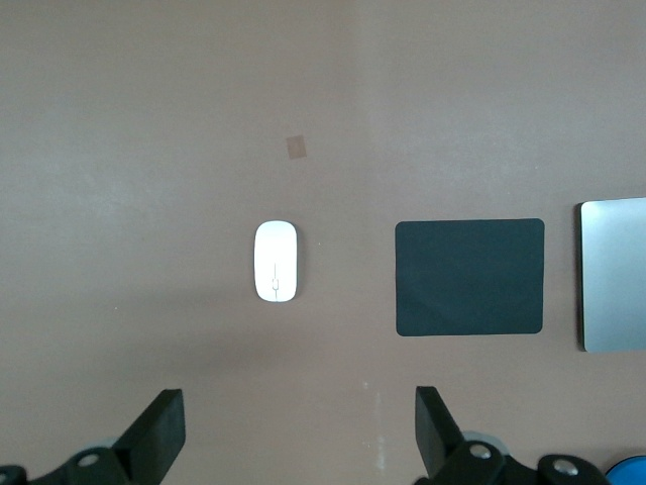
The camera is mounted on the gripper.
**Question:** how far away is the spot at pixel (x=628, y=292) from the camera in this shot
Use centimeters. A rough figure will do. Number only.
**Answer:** 53

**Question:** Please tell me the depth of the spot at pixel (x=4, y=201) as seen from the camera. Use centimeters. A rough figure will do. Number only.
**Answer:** 55

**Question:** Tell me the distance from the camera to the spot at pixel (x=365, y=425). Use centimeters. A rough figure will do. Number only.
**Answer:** 57

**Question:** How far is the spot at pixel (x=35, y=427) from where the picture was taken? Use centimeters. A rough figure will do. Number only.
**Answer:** 58

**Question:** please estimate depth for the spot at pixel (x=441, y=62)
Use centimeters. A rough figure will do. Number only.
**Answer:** 52

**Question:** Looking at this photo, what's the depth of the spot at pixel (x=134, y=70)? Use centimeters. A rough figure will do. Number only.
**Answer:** 53

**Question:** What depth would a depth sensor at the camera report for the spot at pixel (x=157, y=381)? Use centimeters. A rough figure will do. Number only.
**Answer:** 57

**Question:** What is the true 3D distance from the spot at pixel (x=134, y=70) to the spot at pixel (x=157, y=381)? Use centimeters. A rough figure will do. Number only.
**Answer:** 44

